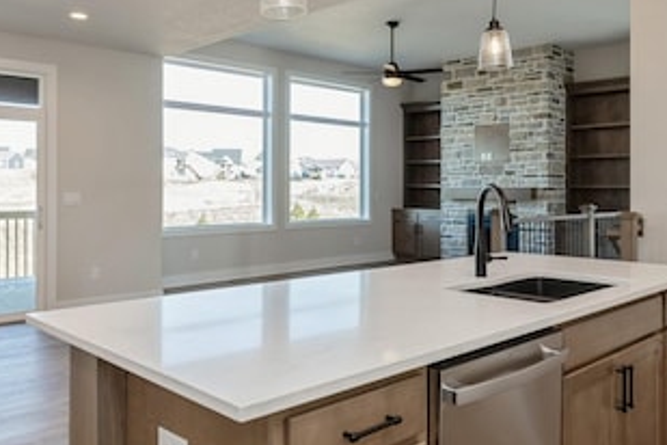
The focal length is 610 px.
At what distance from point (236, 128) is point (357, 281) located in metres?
5.84

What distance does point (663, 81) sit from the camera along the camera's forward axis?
13.9 feet

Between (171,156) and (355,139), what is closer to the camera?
(171,156)

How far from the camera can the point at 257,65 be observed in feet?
25.7

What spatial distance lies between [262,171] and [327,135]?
1.29 metres

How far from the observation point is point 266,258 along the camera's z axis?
8.25 meters

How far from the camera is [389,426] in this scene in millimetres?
1382

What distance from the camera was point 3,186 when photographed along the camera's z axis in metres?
5.49

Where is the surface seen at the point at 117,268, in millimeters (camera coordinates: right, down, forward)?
(-2211, 460, 6310)

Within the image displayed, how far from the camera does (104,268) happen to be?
6205 mm

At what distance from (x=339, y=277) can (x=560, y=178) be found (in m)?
6.17

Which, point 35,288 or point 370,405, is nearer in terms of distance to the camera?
point 370,405

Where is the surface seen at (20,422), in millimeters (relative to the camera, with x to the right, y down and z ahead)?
(-1636, 1033, 3277)

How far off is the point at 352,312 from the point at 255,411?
757 millimetres

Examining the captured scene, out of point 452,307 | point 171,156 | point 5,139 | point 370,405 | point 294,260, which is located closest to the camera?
point 370,405

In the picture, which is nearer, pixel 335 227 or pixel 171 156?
pixel 171 156

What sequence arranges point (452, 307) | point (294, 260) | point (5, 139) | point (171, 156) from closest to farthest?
point (452, 307), point (5, 139), point (171, 156), point (294, 260)

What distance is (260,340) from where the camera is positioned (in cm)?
152

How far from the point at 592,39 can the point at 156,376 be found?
25.5ft

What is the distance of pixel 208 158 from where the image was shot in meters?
7.61

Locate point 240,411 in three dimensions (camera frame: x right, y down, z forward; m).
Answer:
(-0.16, 0.33, 1.10)

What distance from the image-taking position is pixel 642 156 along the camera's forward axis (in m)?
4.40

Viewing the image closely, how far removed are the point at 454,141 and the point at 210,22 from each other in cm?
464
